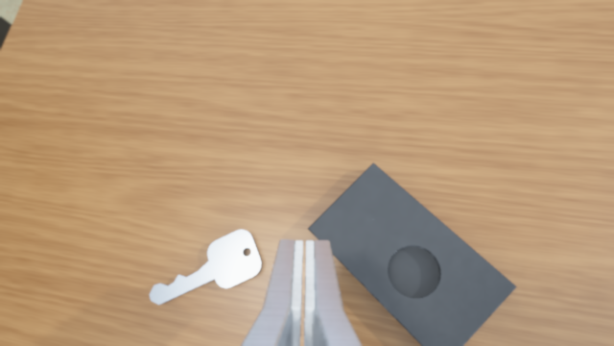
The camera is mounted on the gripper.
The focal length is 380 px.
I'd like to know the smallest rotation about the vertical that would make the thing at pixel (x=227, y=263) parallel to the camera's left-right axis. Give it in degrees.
23°

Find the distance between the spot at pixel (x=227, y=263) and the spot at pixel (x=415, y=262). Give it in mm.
77 mm

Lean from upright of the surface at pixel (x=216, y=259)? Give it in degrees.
90°

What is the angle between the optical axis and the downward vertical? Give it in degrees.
20°

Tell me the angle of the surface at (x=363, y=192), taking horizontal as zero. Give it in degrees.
0°

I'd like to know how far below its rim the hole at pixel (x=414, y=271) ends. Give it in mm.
4 mm

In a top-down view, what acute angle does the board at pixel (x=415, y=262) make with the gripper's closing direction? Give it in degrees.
45°

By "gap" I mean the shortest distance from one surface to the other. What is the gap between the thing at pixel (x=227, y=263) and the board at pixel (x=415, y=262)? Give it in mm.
24 mm

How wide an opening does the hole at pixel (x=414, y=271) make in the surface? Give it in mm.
19 mm

